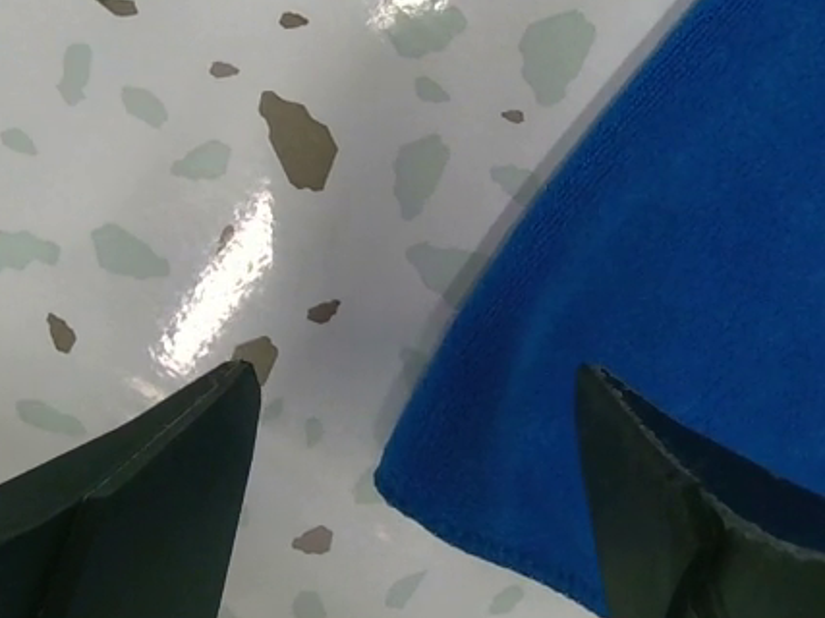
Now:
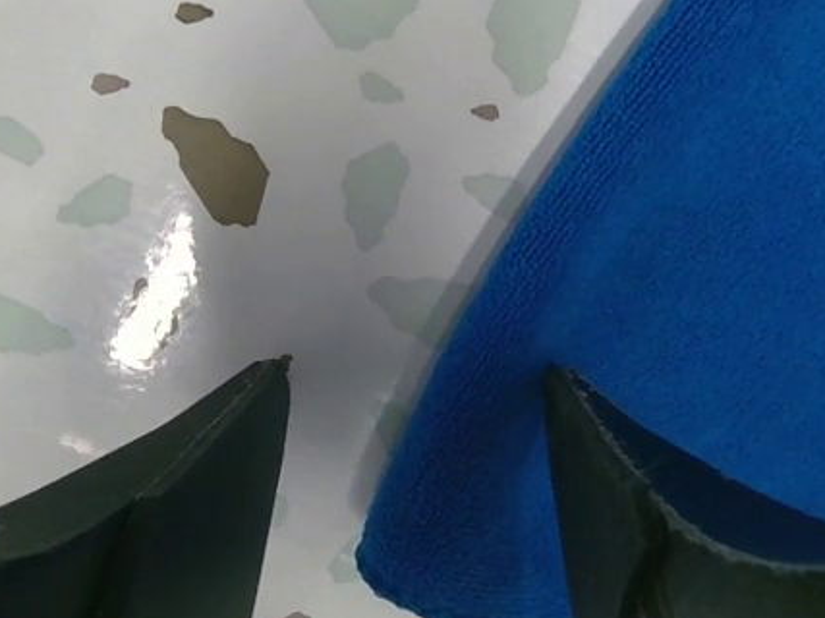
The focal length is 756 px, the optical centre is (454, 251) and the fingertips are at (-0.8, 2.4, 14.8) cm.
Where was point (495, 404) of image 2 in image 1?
[501, 355]
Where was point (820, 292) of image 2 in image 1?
[782, 292]
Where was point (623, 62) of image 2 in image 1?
[625, 85]
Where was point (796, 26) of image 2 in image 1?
[766, 67]
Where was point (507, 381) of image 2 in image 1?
[509, 335]
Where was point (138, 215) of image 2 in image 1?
[232, 174]
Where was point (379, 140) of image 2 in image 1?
[427, 131]
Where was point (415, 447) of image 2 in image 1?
[431, 384]
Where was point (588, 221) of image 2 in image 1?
[585, 209]
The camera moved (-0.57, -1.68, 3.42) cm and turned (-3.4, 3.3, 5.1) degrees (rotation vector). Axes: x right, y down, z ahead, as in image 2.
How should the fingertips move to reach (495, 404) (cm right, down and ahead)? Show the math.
Same point in image 1: (501, 355)
Lens distortion: small
Without the rotation = (501, 355) rotated by (3.4, -3.3, -5.1) degrees = (464, 307)
Shift in y = 307 − 404 = -97 px
Pixels from centre = 307 − 251 = 56 px
Depth = (focal length × move down − pixels from centre × move ahead) ÷ shift = (756 × (-1.68) − 56 × 3.42) ÷ (-97) = (-1270.08 − 191.52) ÷ (-97) = -1461.6 ÷ (-97) = 15.1 cm
Right of the camera = (x − centre x) × depth ÷ focal length = (495 − 454) × 15.1 ÷ 756 = 0.8 cm
Down from the camera = (y − centre y) × depth ÷ focal length = (404 − 251) × 15.1 ÷ 756 = 3.1 cm
Offset = (right, down, depth) − fingertips = (0.8, 3.1, 15.1) − (-0.8, 2.4, 14.8) = (1.6, 0.7, 0.3) cm
Between the fingers? yes
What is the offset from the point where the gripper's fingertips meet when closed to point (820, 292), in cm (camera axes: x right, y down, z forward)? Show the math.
Same point in image 1: (782, 292)
Lens distortion: small
Without the rotation = (782, 292) rotated by (3.4, -3.3, -5.1) degrees = (732, 220)
Shift in x = 732 − 820 = -88 px
Pixels from centre = 732 − 454 = 278 px
Depth = (focal length × move right − pixels from centre × move ahead) ÷ shift = (756 × (-0.57) − 278 × 3.42) ÷ (-88) = (-430.92 − 950.76) ÷ (-88) = -1381.68 ÷ (-88) = 15.7 cm
Right of the camera = (x − centre x) × depth ÷ focal length = (820 − 454) × 15.7 ÷ 756 = 7.6 cm
Down from the camera = (y − centre y) × depth ÷ focal length = (292 − 251) × 15.7 ÷ 756 = 0.9 cm
Offset = (right, down, depth) − fingertips = (7.6, 0.9, 15.7) − (-0.8, 2.4, 14.8) = (8.4, -1.5, 0.9) cm
Between the fingers? no
